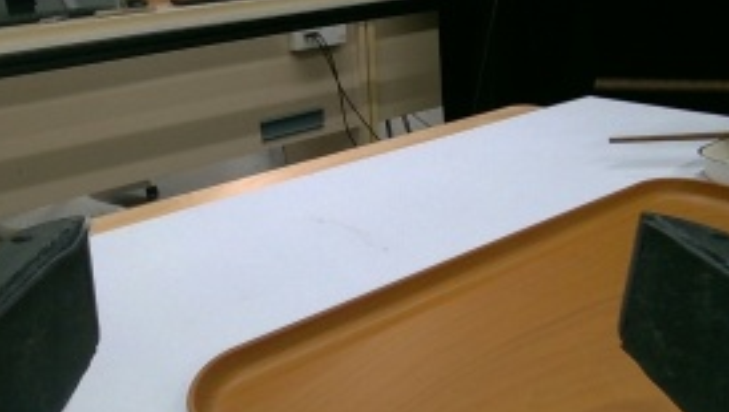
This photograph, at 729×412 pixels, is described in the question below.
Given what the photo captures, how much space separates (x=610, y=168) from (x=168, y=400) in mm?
397

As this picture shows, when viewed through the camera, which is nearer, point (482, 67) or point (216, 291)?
point (216, 291)

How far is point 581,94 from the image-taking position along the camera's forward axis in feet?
4.884

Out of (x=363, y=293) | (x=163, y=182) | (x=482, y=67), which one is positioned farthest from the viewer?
(x=163, y=182)

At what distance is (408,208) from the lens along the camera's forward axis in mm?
448

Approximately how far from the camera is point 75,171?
1.342 metres

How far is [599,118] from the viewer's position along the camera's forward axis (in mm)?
642

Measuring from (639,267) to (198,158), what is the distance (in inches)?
59.43

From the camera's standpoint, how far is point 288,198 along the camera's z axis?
1.586ft

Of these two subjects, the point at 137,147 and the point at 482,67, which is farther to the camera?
the point at 482,67

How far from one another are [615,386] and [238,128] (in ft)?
4.614

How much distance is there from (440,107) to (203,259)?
158.0 centimetres

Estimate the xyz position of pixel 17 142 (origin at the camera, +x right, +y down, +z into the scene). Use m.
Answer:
(-0.799, -0.148, 1.242)

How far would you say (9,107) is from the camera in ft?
3.962

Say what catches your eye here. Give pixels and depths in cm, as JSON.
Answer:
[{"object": "wooden desk", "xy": [134, 33], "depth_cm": 111.8}]

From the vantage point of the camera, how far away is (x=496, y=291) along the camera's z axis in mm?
326

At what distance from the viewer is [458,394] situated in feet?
0.817

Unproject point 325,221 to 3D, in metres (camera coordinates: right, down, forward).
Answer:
(-0.030, 0.012, 0.432)
